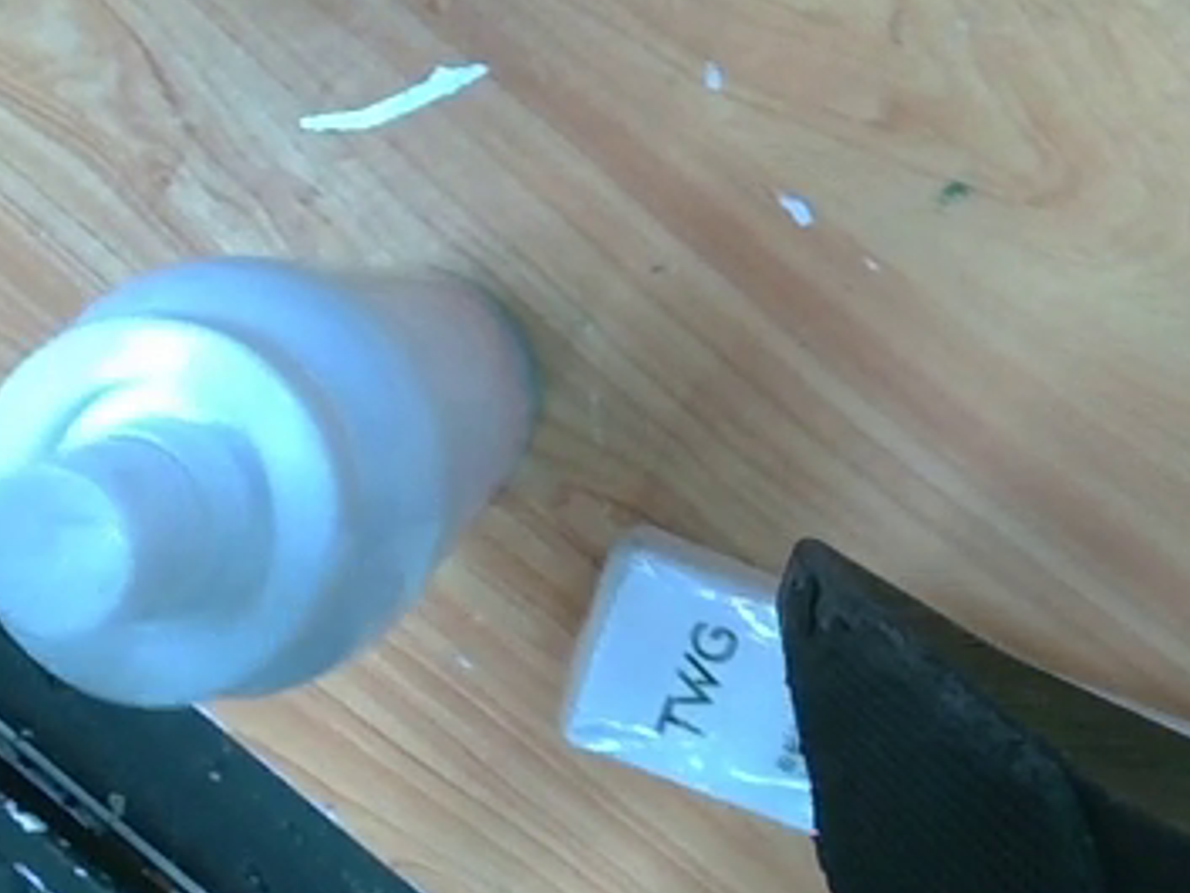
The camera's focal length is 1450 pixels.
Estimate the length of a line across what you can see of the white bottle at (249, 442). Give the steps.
Real span: about 4.2 cm
Edge pixels: (249, 257), (249, 695)
Span in pixels = 695 - 257 = 438 px
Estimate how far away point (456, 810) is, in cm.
26.2
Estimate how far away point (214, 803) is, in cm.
28.7
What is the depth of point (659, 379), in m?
0.251
